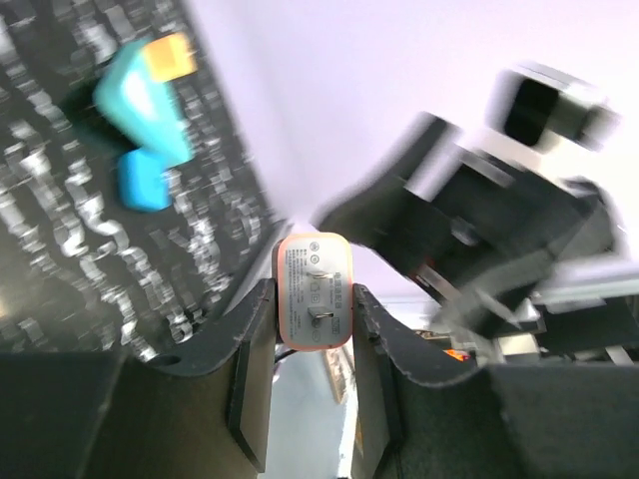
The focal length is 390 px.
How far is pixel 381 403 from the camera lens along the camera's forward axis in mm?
85

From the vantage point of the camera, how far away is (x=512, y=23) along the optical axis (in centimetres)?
61.7

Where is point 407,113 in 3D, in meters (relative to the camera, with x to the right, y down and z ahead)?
(0.161, -0.241, 0.719)

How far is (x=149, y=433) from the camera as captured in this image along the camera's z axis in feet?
0.155

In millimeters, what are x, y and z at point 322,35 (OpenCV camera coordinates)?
(3, -362, 673)

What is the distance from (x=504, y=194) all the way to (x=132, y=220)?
0.378 m

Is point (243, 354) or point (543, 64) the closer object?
point (243, 354)

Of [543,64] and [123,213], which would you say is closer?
[123,213]

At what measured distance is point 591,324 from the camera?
90.0 centimetres

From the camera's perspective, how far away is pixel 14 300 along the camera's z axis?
0.300 m

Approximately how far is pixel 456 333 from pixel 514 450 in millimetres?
174

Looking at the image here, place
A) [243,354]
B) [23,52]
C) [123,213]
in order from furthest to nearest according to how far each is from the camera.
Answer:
[123,213] → [23,52] → [243,354]

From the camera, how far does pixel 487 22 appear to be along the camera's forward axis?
2.044ft

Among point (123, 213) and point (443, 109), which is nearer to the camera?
point (123, 213)

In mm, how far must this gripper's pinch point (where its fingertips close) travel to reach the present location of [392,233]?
143

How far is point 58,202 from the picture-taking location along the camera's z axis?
35.1 cm

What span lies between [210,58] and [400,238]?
0.574 metres

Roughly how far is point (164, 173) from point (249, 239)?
0.219 metres

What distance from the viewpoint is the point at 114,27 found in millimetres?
466

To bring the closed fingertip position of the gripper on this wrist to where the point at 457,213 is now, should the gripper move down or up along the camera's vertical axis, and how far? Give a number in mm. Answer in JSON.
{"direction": "up", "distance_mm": 40}

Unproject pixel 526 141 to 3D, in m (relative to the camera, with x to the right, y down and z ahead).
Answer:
(0.137, -0.068, 0.258)

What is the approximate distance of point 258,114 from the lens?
29.82 inches

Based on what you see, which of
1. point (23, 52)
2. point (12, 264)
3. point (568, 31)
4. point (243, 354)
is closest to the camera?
point (243, 354)

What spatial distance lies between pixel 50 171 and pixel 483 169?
367 mm

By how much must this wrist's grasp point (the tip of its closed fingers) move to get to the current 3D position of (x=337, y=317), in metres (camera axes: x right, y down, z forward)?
(0.008, 0.008, -0.008)

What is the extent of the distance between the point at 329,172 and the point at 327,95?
153mm

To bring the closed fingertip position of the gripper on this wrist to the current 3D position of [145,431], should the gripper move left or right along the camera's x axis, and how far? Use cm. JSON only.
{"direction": "left", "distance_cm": 1.9}
